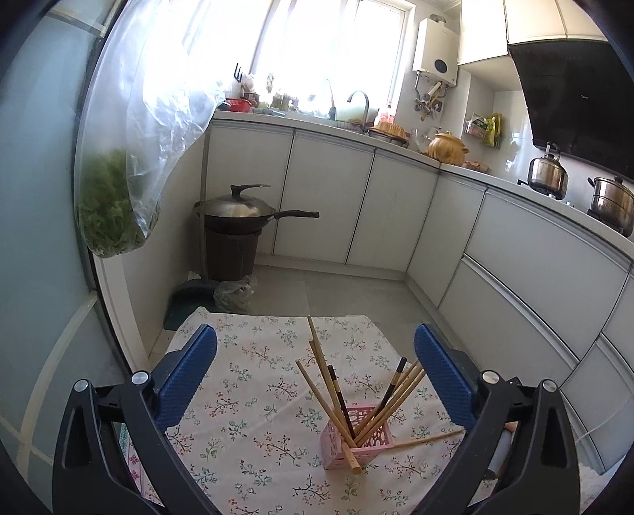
The 3D distance between the spot at (386, 74) and the spot at (463, 265) comes to 154.2 centimetres.
The difference in camera distance, the spot at (386, 74) minus the spot at (463, 265), is 47.3 centimetres.
The range from the camera to the spot at (505, 395) is 5.1 centimetres.
Comparing the spot at (457, 430) and the spot at (367, 193), the more distant object is the spot at (367, 193).
The spot at (478, 118) is at a depth of 116.3 centimetres.
The distance separating the spot at (478, 118) and the spot at (505, 395) is roughly 179.4 centimetres.
The camera's distance to the spot at (315, 300) comes out to 116.4 centimetres.
